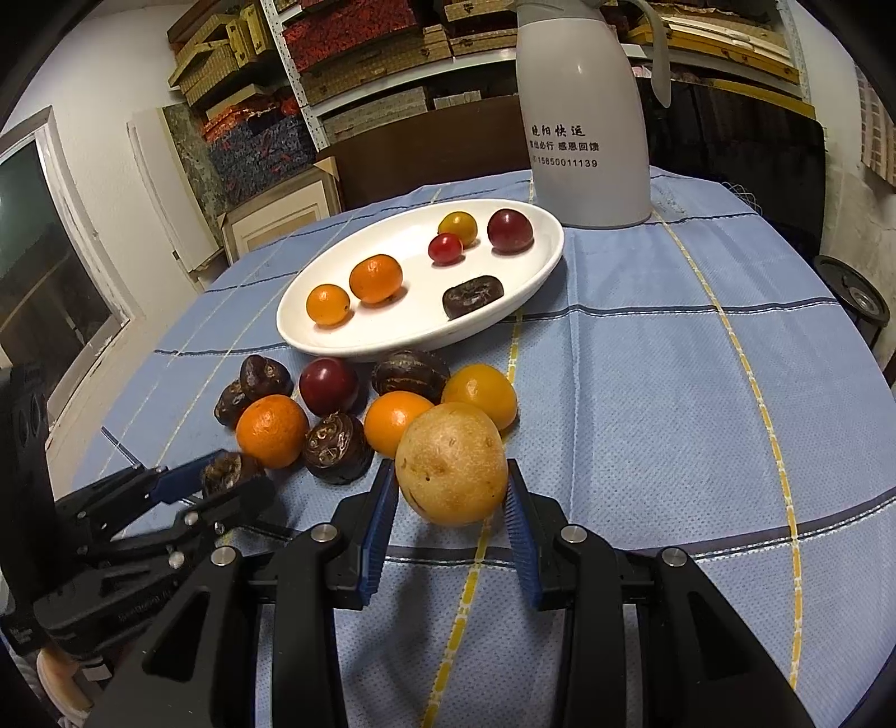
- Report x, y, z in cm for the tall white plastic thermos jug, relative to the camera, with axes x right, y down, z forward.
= 12.4, -24.7, 23.3
